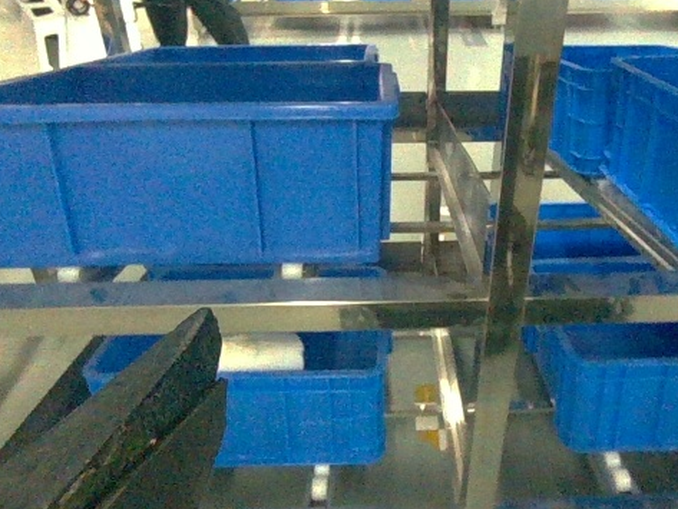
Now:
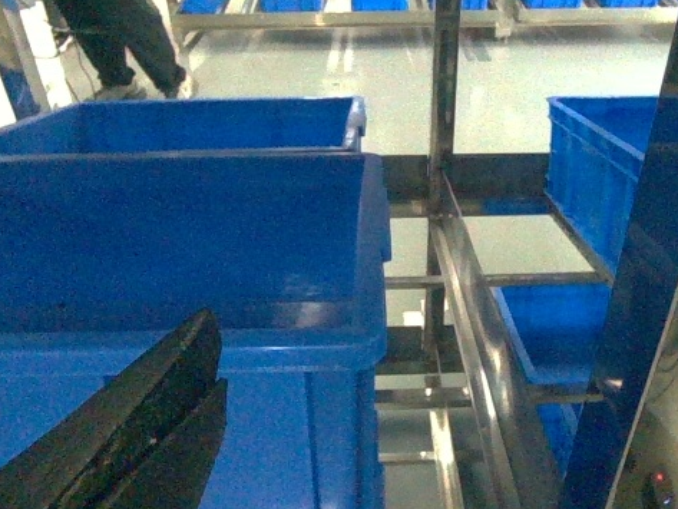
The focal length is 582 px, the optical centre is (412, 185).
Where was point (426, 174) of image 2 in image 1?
[425, 107]
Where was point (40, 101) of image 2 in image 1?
[126, 48]
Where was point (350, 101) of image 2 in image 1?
[364, 46]
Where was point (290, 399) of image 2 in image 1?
[344, 149]
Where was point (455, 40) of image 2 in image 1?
out of view
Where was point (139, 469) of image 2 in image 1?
on the gripper
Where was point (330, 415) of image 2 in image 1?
[365, 162]
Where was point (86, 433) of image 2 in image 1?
on the gripper
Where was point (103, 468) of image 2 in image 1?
on the gripper
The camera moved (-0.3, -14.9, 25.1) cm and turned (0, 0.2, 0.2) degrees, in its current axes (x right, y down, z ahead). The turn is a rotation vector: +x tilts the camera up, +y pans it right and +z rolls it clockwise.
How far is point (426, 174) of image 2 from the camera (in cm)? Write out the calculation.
In image 1: (425, 107)
Lens distortion: small
With the camera's turn undone = (425, 107) rotated by (0, -0.2, -0.2) degrees = (423, 107)
Disparity in y = 107 - 174 = -67 px
Pixels from centre = 107 - 185 = -78 px
Depth = (focal length * move down - pixels from centre * move ahead) / disparity = (582 * (-14.9) - (-78) * 25.1) / (-67) = (-8671.8 - (-1957.8)) / (-67) = -6714 / (-67) = 100.2 cm
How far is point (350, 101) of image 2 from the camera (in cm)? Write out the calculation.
In image 1: (364, 46)
Lens distortion: small
With the camera's turn undone = (364, 46) rotated by (0, -0.2, -0.2) degrees = (361, 46)
Disparity in y = 46 - 101 = -55 px
Pixels from centre = 46 - 185 = -139 px
Depth = (focal length * move down - pixels from centre * move ahead) / disparity = (582 * (-14.9) - (-139) * 25.1) / (-55) = (-8671.8 - (-3488.9)) / (-55) = -5182.9 / (-55) = 94.2 cm
